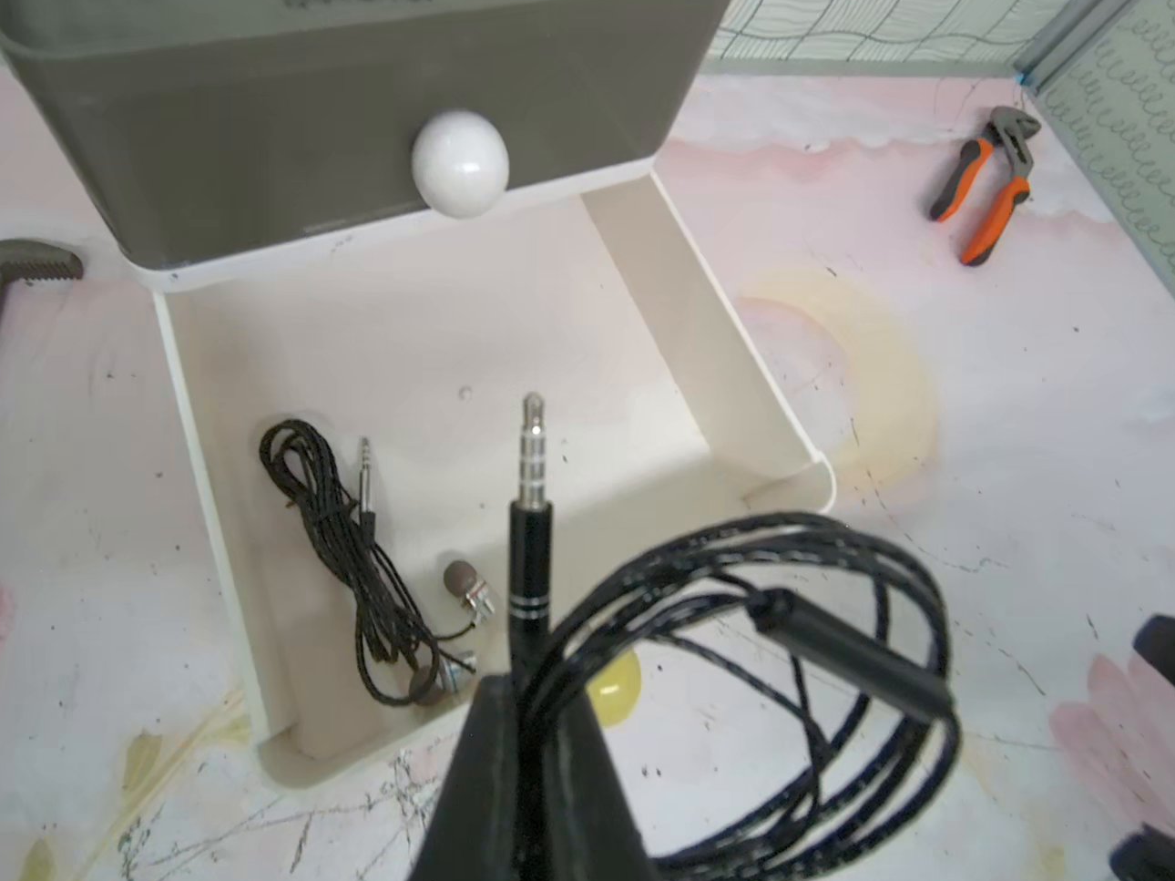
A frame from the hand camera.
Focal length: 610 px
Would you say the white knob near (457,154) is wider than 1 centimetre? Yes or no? Yes.
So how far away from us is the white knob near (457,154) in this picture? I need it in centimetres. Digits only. 17
